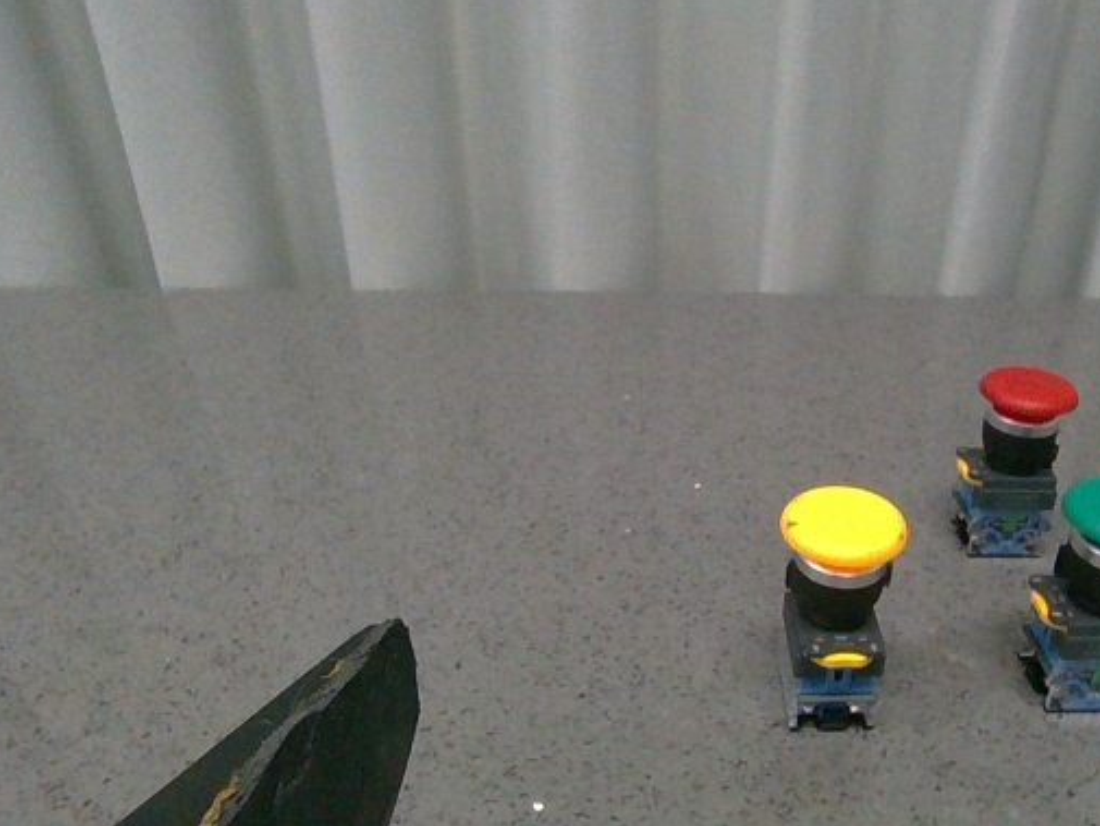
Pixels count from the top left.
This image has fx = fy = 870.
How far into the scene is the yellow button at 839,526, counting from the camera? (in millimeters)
264 millimeters
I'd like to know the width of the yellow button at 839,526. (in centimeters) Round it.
4 centimeters
